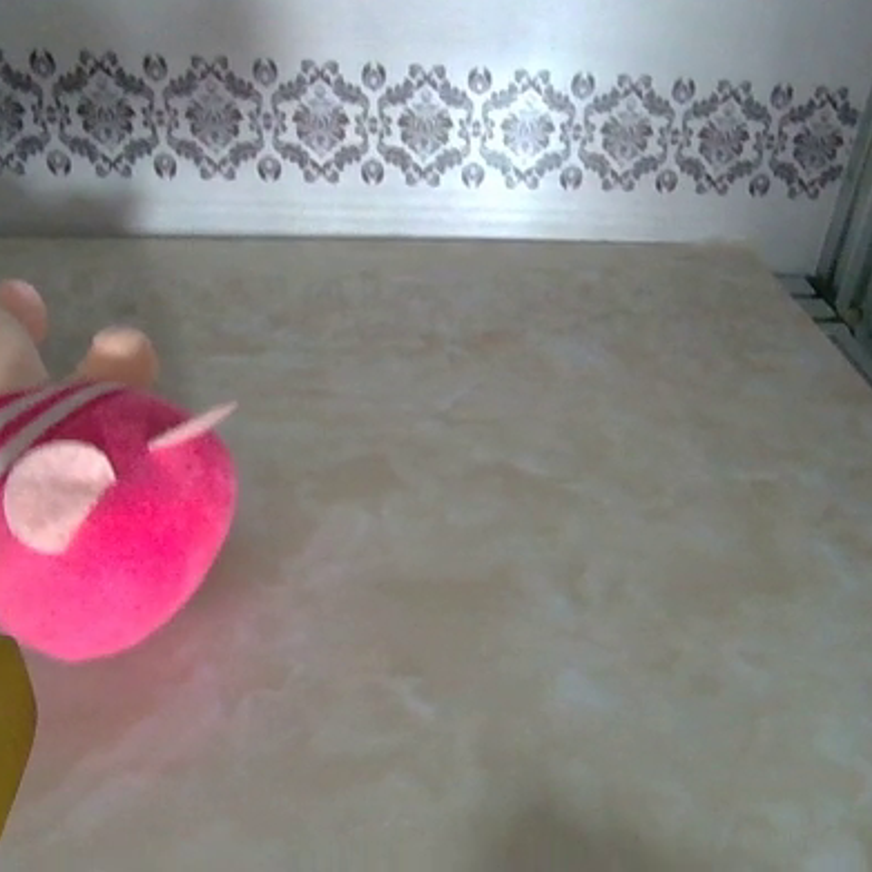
- L/R of the pink plush toy near (18, 478) w.r.t. gripper: left
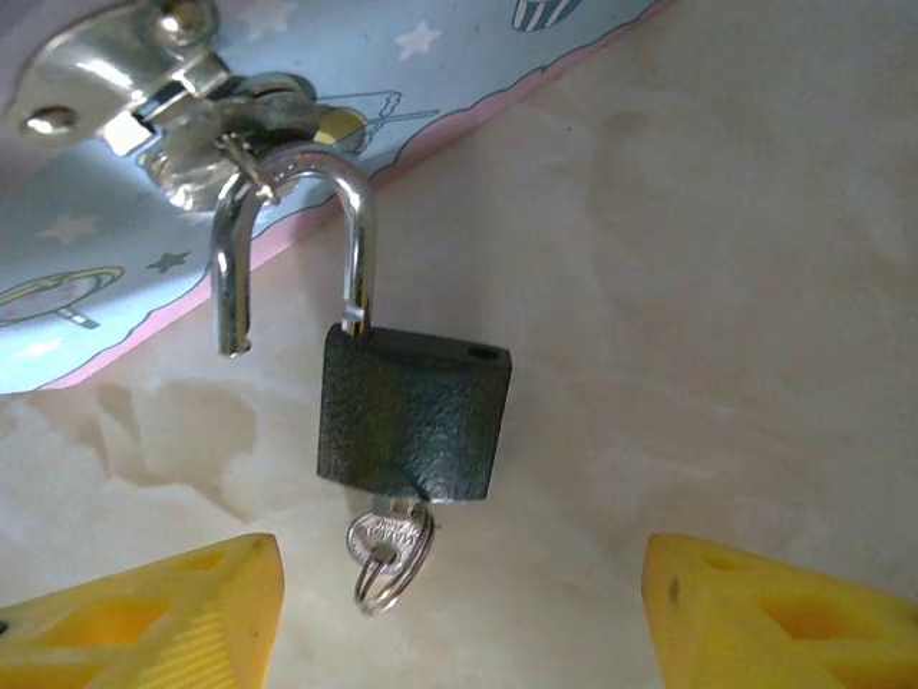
- L/R of the shiny hasp w.r.t. gripper: left
